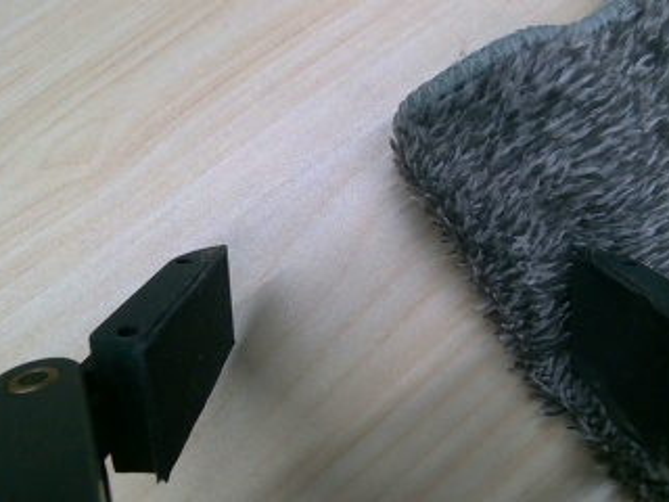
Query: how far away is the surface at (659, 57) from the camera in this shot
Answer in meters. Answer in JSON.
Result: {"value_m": 0.103}
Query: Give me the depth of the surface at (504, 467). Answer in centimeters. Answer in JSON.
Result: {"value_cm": 9.7}
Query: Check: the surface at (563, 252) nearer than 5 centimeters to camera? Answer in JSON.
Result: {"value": false}
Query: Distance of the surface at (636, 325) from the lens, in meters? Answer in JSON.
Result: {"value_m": 0.070}
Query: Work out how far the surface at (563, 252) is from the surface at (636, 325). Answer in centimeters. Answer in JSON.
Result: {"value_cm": 2.2}
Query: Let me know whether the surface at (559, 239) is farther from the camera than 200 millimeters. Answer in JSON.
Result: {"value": false}
